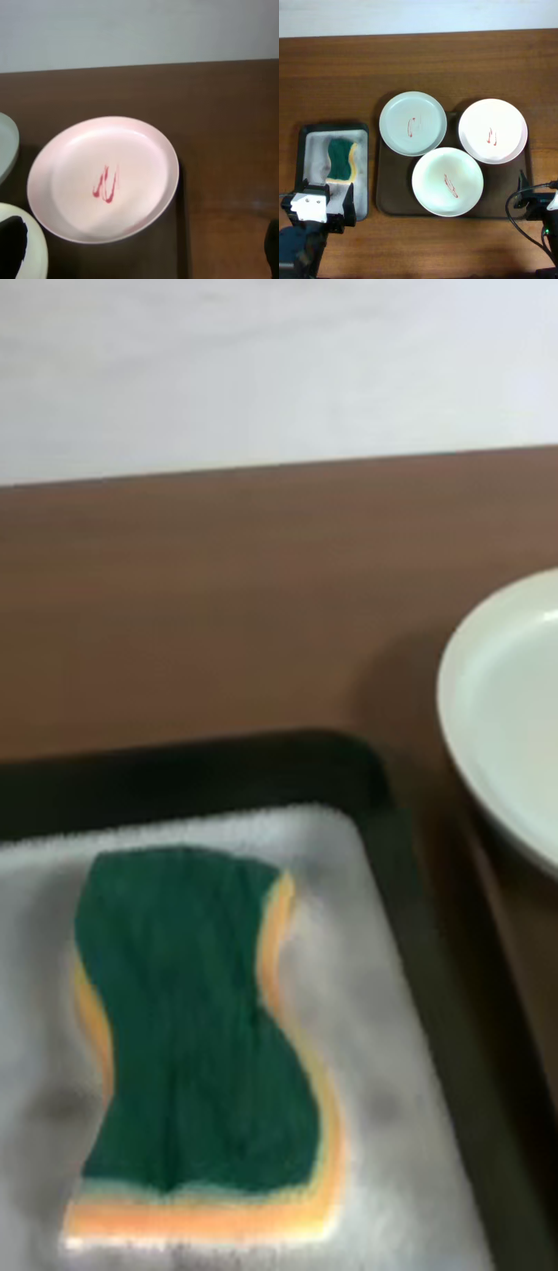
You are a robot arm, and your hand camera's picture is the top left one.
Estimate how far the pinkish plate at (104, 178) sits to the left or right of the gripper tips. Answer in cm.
Left by 5.3 cm
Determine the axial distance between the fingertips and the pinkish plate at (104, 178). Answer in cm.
20.4 cm
